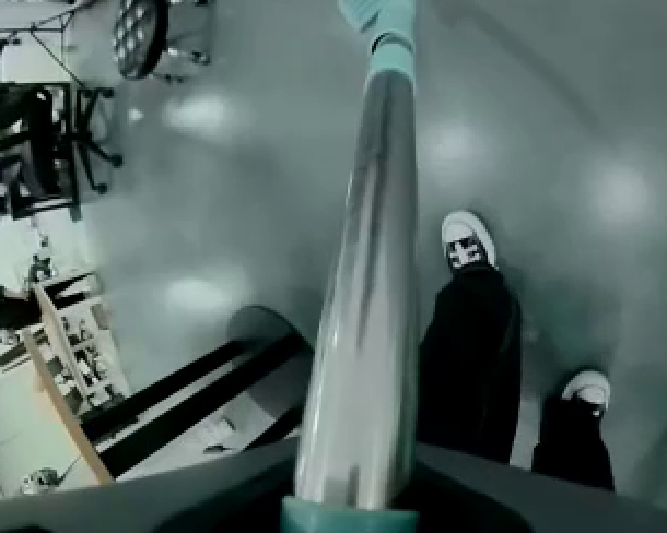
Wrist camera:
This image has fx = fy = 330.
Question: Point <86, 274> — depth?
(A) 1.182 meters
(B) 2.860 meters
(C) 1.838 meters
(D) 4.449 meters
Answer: (B) 2.860 meters

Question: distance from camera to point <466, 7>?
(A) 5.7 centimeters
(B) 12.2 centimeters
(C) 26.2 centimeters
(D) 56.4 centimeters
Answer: (D) 56.4 centimeters

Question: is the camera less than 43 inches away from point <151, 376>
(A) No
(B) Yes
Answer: (A) No

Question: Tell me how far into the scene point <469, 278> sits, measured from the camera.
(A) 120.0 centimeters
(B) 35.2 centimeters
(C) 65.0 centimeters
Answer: (C) 65.0 centimeters

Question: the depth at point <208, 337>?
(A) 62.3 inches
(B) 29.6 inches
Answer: (A) 62.3 inches

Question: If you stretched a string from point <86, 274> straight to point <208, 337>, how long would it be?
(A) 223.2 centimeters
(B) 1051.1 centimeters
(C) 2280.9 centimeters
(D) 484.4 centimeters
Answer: (A) 223.2 centimeters

